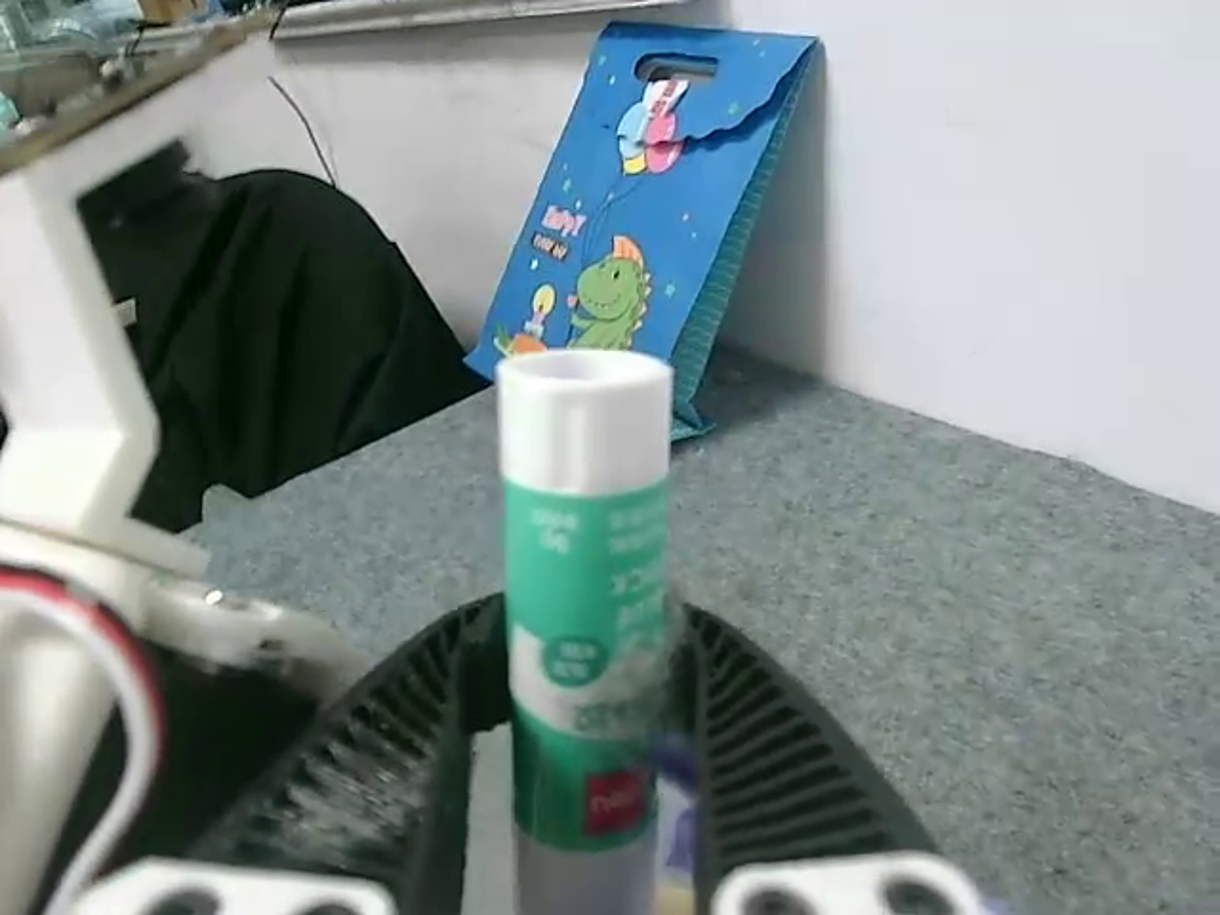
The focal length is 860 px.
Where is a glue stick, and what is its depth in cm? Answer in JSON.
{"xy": [582, 410], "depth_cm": 9.1}
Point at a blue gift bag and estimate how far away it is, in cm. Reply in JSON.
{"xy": [624, 262], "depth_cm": 53.9}
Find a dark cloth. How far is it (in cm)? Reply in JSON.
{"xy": [290, 342], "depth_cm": 75.7}
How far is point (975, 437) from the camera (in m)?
0.50
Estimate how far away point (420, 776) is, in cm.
9.1
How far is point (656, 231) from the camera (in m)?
0.53
